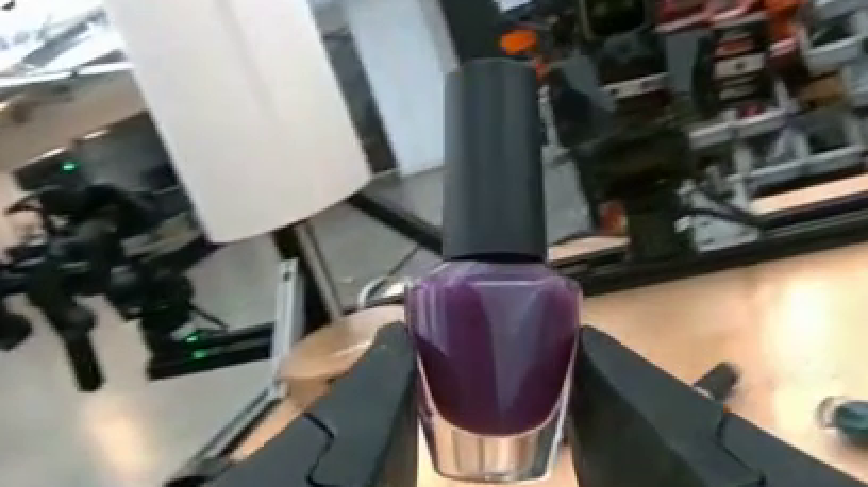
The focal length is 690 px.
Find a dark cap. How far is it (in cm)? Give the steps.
Location: (494, 173)
Opposite edges: (494, 60), (494, 258)
Apparent span = 258 - 60 = 198 px
Actual span ~ 2.9 cm
Depth = focal length * actual span / apparent span = 690 * 2.9 / 198 = 10.1 cm
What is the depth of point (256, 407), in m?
0.66
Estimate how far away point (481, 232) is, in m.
0.10
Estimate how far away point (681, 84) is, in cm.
42.2
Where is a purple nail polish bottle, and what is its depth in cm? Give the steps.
Location: (490, 305)
Opposite edges: (493, 60), (493, 481)
Apparent span = 481 - 60 = 421 px
Actual span ~ 6.1 cm
Depth = focal length * actual span / apparent span = 690 * 6.1 / 421 = 10.0 cm
